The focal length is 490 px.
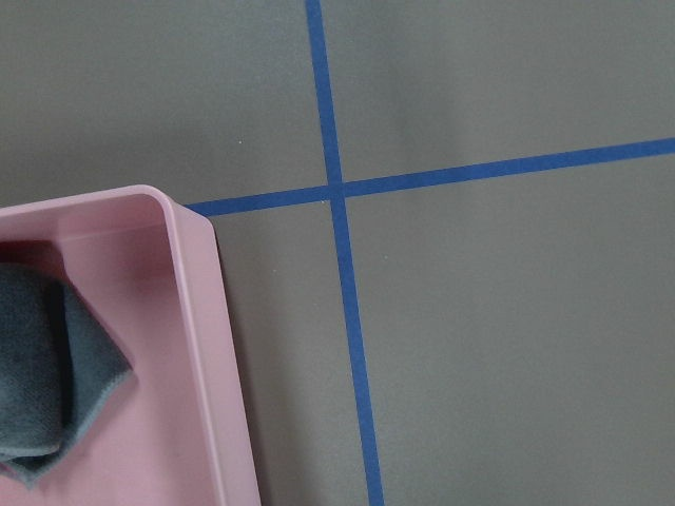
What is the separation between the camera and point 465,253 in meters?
0.332

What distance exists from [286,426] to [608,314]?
0.233 metres

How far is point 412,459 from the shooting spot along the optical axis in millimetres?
337

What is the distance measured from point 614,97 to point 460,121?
4.11 inches

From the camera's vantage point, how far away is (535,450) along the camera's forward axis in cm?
33.6

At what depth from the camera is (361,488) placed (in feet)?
1.110

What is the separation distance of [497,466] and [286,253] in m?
0.207

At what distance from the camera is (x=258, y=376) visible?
1.106ft

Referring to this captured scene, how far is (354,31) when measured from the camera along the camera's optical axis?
1.078 ft

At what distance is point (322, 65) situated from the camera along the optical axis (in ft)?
1.081

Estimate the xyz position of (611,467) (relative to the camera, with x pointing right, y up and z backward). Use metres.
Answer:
(0.188, -0.149, -0.335)

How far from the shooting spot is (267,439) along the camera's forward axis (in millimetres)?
338

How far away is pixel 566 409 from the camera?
33.5 centimetres

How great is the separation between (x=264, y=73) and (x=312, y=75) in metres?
0.033

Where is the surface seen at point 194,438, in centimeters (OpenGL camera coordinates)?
(-10.0, -12.9, -33.6)

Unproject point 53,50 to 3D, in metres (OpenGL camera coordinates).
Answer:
(-0.195, 0.138, -0.332)

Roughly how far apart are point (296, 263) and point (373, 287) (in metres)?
0.055

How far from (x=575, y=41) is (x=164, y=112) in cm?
28.2
